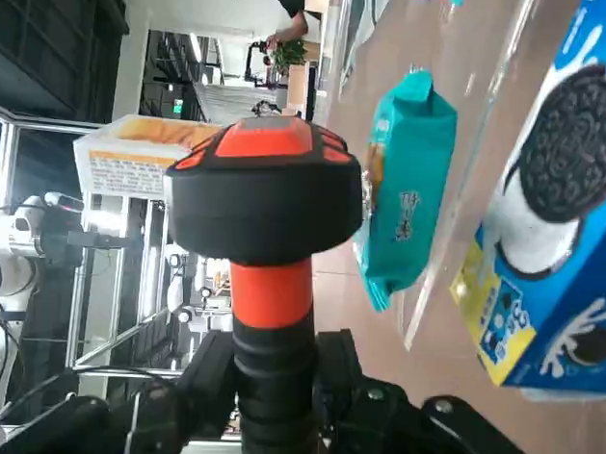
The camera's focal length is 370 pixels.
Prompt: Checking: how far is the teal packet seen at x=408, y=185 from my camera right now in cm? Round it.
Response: 18

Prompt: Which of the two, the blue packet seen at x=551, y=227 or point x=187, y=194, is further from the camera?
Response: blue packet seen at x=551, y=227

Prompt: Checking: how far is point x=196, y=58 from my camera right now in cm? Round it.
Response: 618

